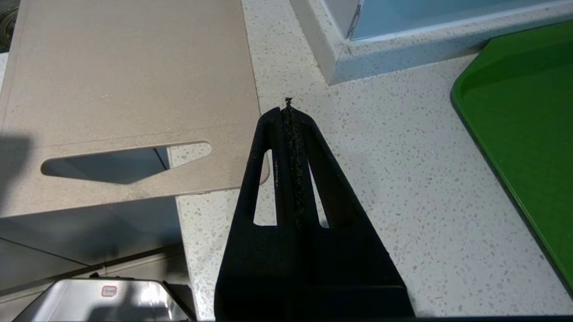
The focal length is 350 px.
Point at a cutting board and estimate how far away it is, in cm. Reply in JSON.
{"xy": [131, 54], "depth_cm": 36.7}
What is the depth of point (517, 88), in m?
0.364
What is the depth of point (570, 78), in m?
0.370
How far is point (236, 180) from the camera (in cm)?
30.6
